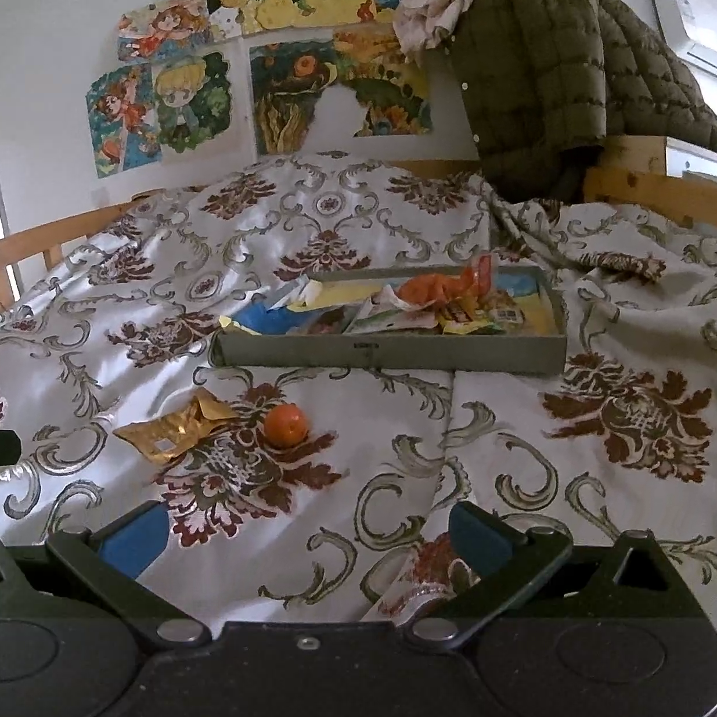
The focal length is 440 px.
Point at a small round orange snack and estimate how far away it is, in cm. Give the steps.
Position in the image: (285, 424)
Opposite edges: (272, 407), (298, 446)
Size in pixels = √((298 - 272)² + (446 - 407)²) = 47 px
Real size ≈ 3.6 cm
Depth = focal length · real size / size in pixels = 440 · 3.6 / 47 = 33.7 cm
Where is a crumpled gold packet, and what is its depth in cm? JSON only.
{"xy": [179, 427], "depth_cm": 34.4}
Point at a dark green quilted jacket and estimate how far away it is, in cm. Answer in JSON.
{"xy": [554, 87], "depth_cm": 57.1}
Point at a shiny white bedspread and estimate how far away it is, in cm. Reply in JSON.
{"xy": [246, 279], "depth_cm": 69.7}
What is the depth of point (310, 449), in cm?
32.2
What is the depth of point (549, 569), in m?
0.068
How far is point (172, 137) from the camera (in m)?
1.146
